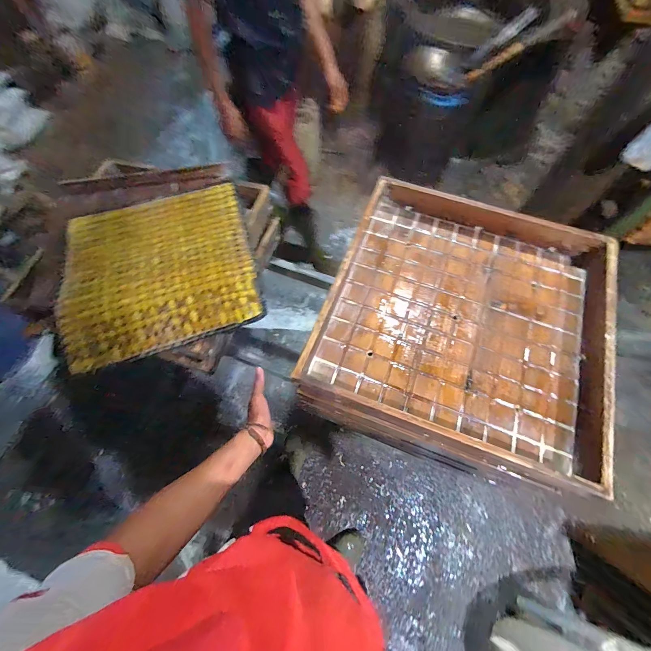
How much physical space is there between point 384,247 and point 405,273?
0.088 meters

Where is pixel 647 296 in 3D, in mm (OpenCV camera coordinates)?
(1860, -170, 1801)

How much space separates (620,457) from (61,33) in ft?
12.659

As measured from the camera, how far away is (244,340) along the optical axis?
1664mm

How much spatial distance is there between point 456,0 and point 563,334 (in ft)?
7.580

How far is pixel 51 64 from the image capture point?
178.4cm

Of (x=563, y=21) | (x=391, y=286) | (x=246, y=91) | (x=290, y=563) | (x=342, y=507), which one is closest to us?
(x=290, y=563)

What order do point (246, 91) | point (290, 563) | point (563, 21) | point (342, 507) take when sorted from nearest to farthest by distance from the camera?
point (290, 563)
point (246, 91)
point (342, 507)
point (563, 21)

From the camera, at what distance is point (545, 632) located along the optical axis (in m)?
1.178

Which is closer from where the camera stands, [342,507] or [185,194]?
[185,194]

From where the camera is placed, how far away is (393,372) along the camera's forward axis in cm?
65.6

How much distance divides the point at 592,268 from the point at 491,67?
138.6 cm

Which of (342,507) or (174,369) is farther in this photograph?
(342,507)

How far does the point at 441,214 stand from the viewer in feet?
2.715

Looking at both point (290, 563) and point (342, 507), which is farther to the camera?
point (342, 507)

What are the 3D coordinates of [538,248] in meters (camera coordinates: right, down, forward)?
(0.534, -0.193, 0.784)

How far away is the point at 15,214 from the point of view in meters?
1.454

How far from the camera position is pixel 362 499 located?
131.3 cm

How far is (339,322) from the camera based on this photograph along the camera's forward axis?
697mm

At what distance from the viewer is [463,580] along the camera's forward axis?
4.011 feet

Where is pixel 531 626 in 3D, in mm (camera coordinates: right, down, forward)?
(783, 1146, 1189)

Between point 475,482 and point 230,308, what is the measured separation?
49.98 inches

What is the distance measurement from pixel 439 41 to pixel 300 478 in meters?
2.476
